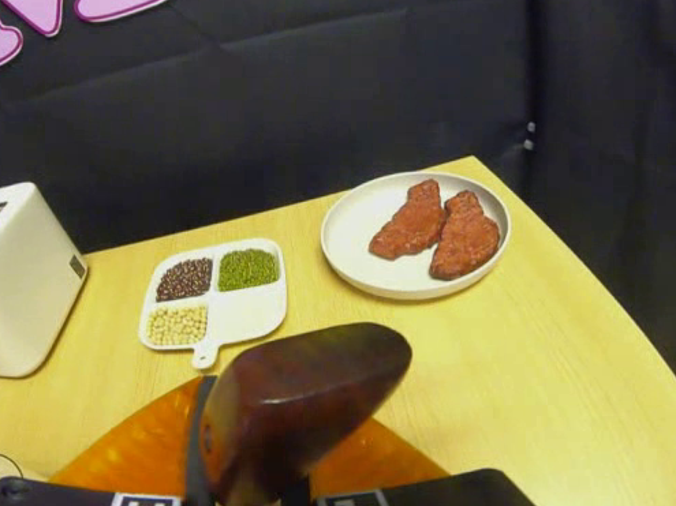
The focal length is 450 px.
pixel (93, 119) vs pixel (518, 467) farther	pixel (93, 119)
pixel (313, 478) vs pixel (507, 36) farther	pixel (507, 36)
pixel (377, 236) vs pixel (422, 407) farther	pixel (377, 236)
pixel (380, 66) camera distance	0.620 m
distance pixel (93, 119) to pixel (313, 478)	0.627 m
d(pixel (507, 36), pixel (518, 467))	0.728 m
